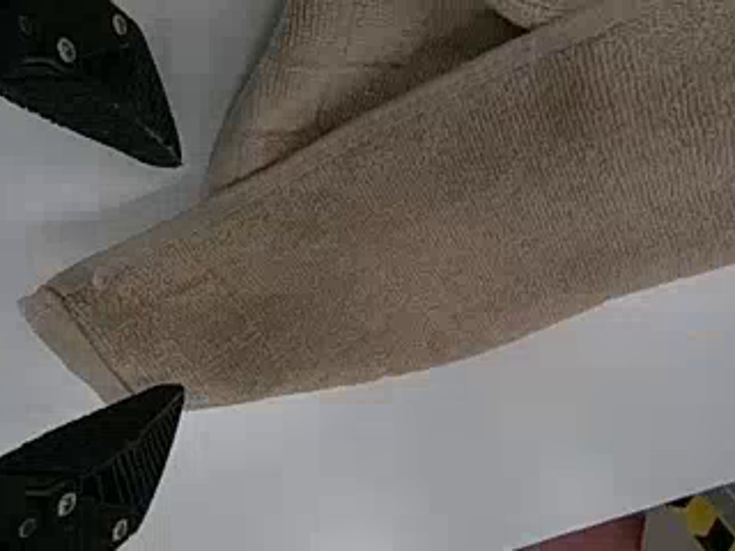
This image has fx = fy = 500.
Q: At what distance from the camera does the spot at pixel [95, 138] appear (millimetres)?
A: It's about 169 mm away.
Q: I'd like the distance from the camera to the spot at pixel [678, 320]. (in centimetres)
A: Roughly 29.5 cm.
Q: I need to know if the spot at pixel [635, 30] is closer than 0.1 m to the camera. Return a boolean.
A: False
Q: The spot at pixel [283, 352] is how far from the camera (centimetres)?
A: About 23.4 cm from the camera.
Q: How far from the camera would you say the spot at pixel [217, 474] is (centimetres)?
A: 30.4 cm, roughly.
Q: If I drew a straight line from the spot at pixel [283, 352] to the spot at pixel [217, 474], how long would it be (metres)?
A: ~0.122 m
